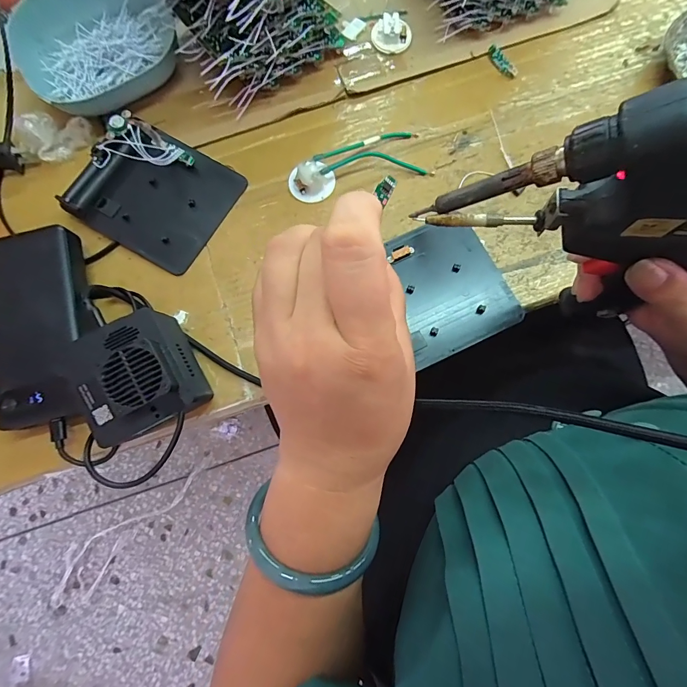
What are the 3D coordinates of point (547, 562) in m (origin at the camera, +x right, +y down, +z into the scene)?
(0.082, 0.088, 0.147)

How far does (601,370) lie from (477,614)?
0.263m

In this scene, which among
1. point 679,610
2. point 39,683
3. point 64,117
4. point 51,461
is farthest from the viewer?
point 39,683

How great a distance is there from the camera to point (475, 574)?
0.145 m

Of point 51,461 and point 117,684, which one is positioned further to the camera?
point 117,684

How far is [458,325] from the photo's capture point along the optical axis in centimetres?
30.1

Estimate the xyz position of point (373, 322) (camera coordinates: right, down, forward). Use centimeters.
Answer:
(1.0, -0.7, 12.4)

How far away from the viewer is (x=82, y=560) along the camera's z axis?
0.945 metres

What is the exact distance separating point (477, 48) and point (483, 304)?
27.2 cm

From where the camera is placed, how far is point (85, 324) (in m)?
0.268

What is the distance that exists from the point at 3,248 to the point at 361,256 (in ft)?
1.102

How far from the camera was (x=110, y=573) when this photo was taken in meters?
0.941

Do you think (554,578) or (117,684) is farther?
(117,684)

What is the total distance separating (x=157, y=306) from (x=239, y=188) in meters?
0.130

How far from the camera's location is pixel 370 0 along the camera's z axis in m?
0.378

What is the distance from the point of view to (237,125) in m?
0.352

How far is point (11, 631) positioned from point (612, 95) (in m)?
1.525

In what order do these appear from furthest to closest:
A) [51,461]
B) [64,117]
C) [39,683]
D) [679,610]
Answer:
1. [39,683]
2. [64,117]
3. [51,461]
4. [679,610]

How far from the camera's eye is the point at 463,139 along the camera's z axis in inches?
13.71

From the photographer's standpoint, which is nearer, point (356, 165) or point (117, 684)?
point (356, 165)

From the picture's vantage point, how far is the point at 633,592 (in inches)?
5.33

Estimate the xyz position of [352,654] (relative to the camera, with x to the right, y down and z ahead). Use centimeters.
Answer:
(0.5, 17.0, 20.0)

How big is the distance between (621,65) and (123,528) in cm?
129.4
